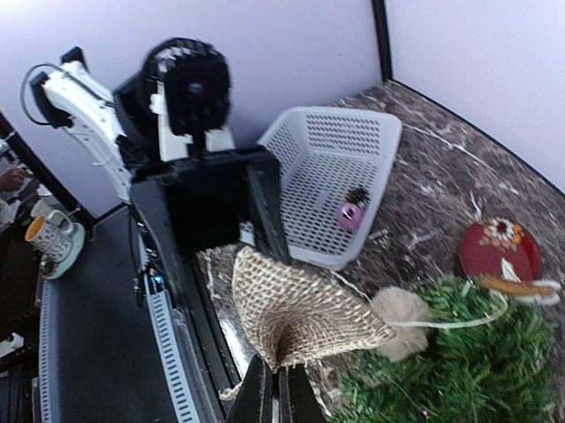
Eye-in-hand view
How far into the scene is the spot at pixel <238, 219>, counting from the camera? 21.8 cm.
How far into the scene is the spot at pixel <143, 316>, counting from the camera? 53.4 cm.
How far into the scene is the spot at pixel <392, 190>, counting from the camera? 56.5 cm.
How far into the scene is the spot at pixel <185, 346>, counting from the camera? 47.2 cm.
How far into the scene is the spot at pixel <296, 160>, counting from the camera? 67.5 cm.
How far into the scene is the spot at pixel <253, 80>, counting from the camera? 73.3 cm.
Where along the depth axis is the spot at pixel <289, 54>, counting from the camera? 72.1 cm.
